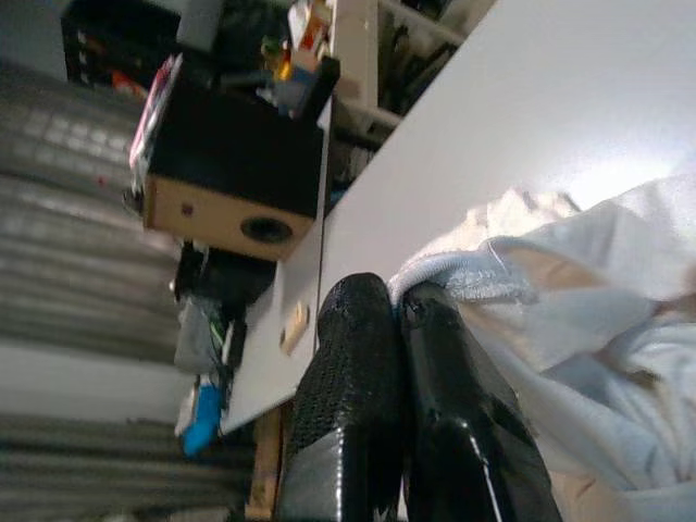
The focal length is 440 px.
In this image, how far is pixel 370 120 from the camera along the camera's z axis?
113.2cm

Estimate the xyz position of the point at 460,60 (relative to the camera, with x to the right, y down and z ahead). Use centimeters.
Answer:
(14.4, -26.6, 57.7)

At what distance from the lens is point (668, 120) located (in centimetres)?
29.6

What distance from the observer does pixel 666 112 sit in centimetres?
29.9

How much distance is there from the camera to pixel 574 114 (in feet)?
1.232

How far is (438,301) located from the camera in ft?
0.268

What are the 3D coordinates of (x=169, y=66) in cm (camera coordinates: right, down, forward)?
(-34.9, -37.8, 84.7)

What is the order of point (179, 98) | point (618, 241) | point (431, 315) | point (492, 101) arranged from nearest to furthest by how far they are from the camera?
point (431, 315) < point (618, 241) < point (492, 101) < point (179, 98)

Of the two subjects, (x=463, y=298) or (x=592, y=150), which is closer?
(x=463, y=298)

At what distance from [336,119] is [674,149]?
876 millimetres

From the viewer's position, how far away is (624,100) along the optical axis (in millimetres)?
333

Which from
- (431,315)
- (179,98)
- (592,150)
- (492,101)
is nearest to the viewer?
(431,315)

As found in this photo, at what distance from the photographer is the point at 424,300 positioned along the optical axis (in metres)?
0.082

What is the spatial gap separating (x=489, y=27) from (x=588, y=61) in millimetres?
193

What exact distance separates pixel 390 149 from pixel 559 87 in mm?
352

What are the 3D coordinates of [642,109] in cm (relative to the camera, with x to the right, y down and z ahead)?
(21.0, -11.1, 31.7)

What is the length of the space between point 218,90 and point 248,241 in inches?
12.97

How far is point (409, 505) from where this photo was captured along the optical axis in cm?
6.5

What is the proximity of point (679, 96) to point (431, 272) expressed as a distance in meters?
0.308

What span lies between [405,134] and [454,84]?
0.409 feet

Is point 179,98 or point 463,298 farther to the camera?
point 179,98

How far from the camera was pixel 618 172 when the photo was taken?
323 millimetres

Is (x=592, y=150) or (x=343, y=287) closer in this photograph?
(x=343, y=287)
